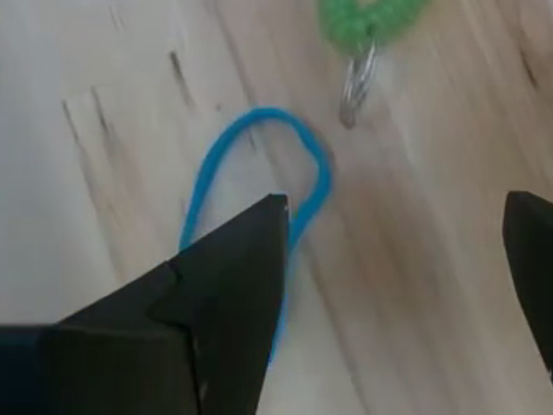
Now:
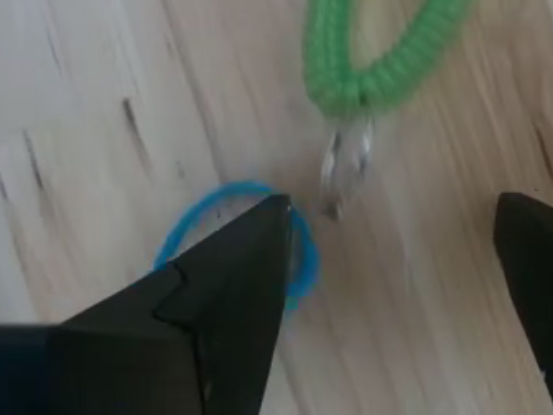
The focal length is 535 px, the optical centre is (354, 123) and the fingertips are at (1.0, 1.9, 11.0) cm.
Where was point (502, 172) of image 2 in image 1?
[490, 80]
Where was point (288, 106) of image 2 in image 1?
[309, 44]
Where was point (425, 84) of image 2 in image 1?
[420, 13]
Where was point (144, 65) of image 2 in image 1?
[187, 22]
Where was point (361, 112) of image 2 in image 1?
[368, 42]
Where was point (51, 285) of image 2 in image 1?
[119, 220]
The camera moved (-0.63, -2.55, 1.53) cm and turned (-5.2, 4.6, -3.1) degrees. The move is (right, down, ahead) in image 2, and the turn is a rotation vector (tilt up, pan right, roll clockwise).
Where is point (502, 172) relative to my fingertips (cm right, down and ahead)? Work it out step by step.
In image 1: (490, 80)
Lens distortion: small
With the camera's turn undone = (490, 80) rotated by (5.2, -4.6, 3.1) degrees = (450, 38)
Shift in y = 38 - 172 = -134 px
Pixels from centre = 38 - 123 = -85 px
Depth = (focal length * move down - pixels from centre * move ahead) / shift = (535 * (-2.55) - (-85) * 1.53) / (-134) = (-1364.25 - (-130.05)) / (-134) = -1234.2 / (-134) = 9.2 cm
Right of the camera = (x - centre x) * depth / focal length = (502 - 354) * 9.2 / 535 = 2.5 cm
Down from the camera = (y - centre y) * depth / focal length = (172 - 123) * 9.2 / 535 = 0.8 cm
Offset = (right, down, depth) - fingertips = (2.5, 0.8, 9.2) - (1.0, 1.9, 11.0) = (1.5, -1.1, -1.8) cm
If I closed now, would that point be between the fingertips? maybe
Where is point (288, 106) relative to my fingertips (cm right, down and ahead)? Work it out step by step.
In image 1: (309, 44)
Lens distortion: small
With the camera's turn undone = (309, 44) rotated by (5.2, -4.6, 3.1) degrees = (270, -11)
Shift in y = -11 - 106 = -117 px
Pixels from centre = -11 - 123 = -134 px
Depth = (focal length * move down - pixels from centre * move ahead) / shift = (535 * (-2.55) - (-134) * 1.53) / (-117) = (-1364.25 - (-205.02)) / (-117) = -1159.23 / (-117) = 9.9 cm
Right of the camera = (x - centre x) * depth / focal length = (288 - 354) * 9.9 / 535 = -1.2 cm
Down from the camera = (y - centre y) * depth / focal length = (106 - 123) * 9.9 / 535 = -0.3 cm
Offset = (right, down, depth) - fingertips = (-1.2, -0.3, 9.9) - (1.0, 1.9, 11.0) = (-2.2, -2.2, -1.1) cm
If I closed now, would that point be between the fingertips? no
